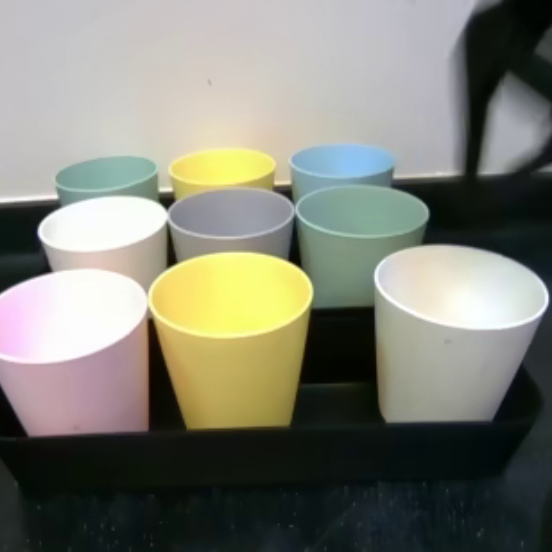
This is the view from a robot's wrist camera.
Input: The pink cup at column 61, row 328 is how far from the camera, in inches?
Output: about 11.5 inches
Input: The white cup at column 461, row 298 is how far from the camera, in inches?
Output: about 11.5 inches
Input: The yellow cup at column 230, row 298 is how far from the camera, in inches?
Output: about 12.1 inches
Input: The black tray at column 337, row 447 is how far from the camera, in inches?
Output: about 10.7 inches
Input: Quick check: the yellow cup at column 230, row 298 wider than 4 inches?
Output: nope
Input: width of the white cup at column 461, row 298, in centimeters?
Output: about 6.6 centimeters
